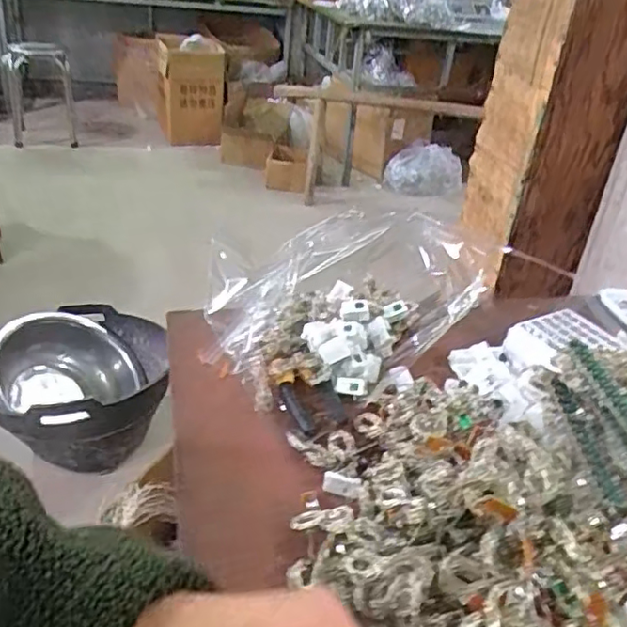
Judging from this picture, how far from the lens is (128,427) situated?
1.324m

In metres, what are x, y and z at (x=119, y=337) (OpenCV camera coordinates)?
(-0.479, 0.060, 1.561)

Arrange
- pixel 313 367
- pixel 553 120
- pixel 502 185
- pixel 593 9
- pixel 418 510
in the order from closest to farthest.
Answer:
pixel 418 510, pixel 313 367, pixel 593 9, pixel 553 120, pixel 502 185

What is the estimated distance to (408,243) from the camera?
708 millimetres

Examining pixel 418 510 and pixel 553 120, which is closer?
pixel 418 510

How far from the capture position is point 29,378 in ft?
4.935

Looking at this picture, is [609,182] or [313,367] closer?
[313,367]

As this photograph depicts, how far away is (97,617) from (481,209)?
134.7cm

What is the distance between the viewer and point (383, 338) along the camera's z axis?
0.618 metres

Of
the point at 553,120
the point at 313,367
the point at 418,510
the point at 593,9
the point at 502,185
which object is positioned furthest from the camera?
the point at 502,185

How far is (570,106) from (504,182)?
20.5 centimetres

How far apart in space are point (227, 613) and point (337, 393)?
34.3 cm

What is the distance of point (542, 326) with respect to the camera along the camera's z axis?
2.165 feet

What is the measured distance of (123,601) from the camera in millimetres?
219

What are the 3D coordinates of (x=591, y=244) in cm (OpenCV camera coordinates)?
(60.5, -15.0, 136.8)

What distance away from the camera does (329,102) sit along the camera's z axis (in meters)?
2.841

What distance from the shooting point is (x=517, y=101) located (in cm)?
131.1

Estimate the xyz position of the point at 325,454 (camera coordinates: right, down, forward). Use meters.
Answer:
(0.010, 0.112, 0.504)

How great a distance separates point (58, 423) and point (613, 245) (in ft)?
3.866

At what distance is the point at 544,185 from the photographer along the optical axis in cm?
136.2

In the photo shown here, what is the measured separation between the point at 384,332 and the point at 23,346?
3.829 ft

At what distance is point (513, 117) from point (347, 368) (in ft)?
3.217

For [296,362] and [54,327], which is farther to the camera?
[54,327]
